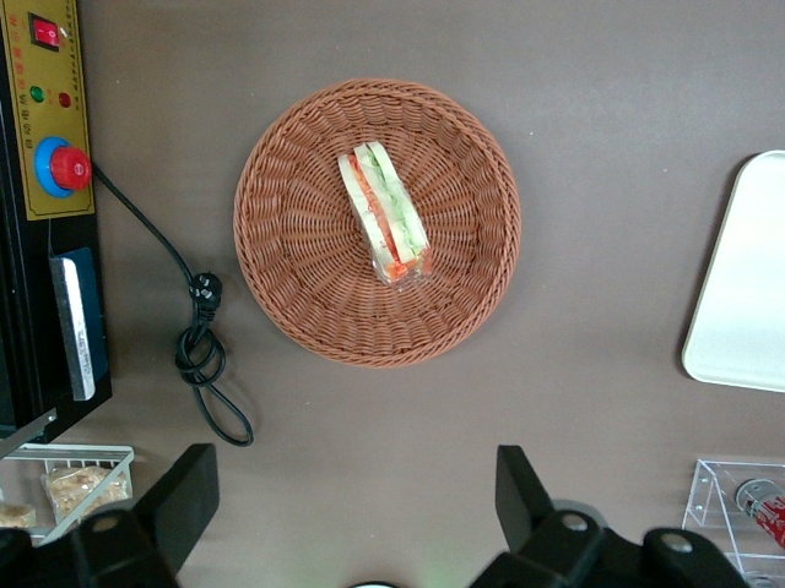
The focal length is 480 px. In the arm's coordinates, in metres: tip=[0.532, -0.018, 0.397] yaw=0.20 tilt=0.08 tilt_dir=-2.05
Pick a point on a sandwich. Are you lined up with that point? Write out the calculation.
Sandwich: pixel (384, 217)
Spot straight below the gripper: (399, 268)
Gap right in the picture ≈ -0.010 m
Gap up in the picture ≈ 0.064 m
Picture right, in the arm's axes = (cos(yaw), sin(yaw)) = (cos(0.20), sin(0.20)) = (0.980, 0.199)
Picture up, in the arm's axes = (-sin(yaw), cos(yaw)) = (-0.199, 0.980)
Move = gap right × picture right + gap up × picture up = -0.010 × (0.980, 0.199) + 0.064 × (-0.199, 0.980) = (-0.023, 0.061) m
New position = tip + move = (0.532, -0.018) + (-0.023, 0.061) = (0.509, 0.043) m
Distance to move = √((-0.023)² + 0.061²) = 0.065 m
Lined up (within 0.02 m)? 0.065 ≥ 0.02, so no
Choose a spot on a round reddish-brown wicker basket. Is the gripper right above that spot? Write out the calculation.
Round reddish-brown wicker basket: pixel (283, 245)
Spot straight below the gripper: (399, 268)
Gap right in the picture ≈ -0.130 m
Gap up in the picture ≈ 0.029 m
Picture right, in the arm's axes = (cos(yaw), sin(yaw)) = (cos(0.20), sin(0.20)) = (0.980, 0.199)
Picture up, in the arm's axes = (-sin(yaw), cos(yaw)) = (-0.199, 0.980)
Move = gap right × picture right + gap up × picture up = -0.130 × (0.980, 0.199) + 0.029 × (-0.199, 0.980) = (-0.133, 0.003) m
New position = tip + move = (0.532, -0.018) + (-0.133, 0.003) = (0.399, -0.015) m
Distance to move = √((-0.133)² + 0.003²) = 0.133 m
Lined up (within 0.02 m)? 0.133 ≥ 0.02, so no
